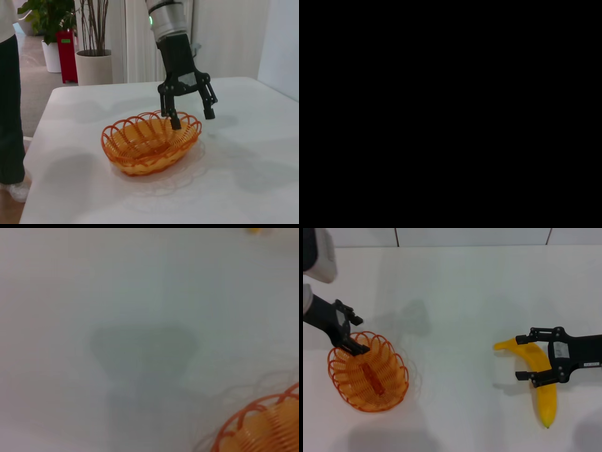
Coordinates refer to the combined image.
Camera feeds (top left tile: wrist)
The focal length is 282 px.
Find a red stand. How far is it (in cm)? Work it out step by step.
Location: (66, 53)
Opposite edges: (64, 30), (69, 81)
Size in pixels = sqrt((69 - 64)^2 + (81 - 30)^2) = 51 px
Physical size ≈ 54.3 cm
Depth = focal length * physical size / size in pixels = 282 * 54.3 / 51 = 300.2 cm
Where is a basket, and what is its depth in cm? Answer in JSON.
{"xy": [150, 144], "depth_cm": 48.3}
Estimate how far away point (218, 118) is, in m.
0.586
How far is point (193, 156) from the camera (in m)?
0.451
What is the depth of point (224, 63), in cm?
113.7
